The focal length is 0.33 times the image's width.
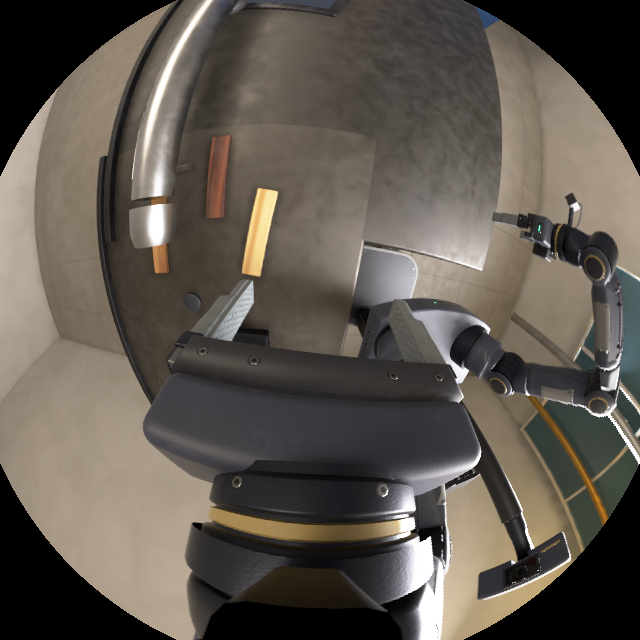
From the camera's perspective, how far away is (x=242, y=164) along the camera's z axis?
38.7 centimetres

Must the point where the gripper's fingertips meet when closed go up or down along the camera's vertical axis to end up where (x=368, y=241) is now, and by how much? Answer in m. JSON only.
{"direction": "up", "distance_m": 0.186}

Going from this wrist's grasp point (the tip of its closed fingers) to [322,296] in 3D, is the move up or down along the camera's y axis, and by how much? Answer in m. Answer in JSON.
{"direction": "up", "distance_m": 0.048}

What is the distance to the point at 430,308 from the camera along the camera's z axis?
52.0 centimetres

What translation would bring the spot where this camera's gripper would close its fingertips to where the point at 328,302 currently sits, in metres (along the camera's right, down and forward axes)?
(0.021, -0.032, 0.418)

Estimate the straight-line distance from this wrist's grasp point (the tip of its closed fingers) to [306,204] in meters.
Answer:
0.391

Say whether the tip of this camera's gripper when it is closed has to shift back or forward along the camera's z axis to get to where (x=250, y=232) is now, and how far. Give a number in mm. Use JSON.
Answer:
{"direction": "forward", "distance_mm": 299}

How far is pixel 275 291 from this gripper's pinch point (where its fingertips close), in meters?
0.414

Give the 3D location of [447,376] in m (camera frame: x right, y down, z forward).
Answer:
(0.053, 0.023, 0.074)

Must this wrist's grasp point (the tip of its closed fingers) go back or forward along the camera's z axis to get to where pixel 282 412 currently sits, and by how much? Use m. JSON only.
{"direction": "back", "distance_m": 0.108}

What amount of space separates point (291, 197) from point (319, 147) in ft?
0.480

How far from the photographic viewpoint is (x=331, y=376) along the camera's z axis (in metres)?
0.070

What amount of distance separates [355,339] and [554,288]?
6.601 feet

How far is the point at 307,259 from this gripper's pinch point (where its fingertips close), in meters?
0.384

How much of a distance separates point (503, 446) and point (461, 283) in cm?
152.4

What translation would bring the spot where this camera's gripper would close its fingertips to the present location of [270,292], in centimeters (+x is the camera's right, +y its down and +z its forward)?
(-13.6, -5.8, 39.1)

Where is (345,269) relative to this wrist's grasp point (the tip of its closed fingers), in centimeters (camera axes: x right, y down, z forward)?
(6.4, -11.6, 37.6)

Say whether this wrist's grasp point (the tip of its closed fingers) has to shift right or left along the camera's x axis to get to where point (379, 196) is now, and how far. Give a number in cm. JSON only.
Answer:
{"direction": "right", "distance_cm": 14.6}

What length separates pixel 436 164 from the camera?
40.2cm

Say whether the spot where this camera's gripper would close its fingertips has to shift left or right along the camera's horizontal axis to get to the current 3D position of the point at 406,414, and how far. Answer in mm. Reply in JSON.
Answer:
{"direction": "right", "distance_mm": 25}
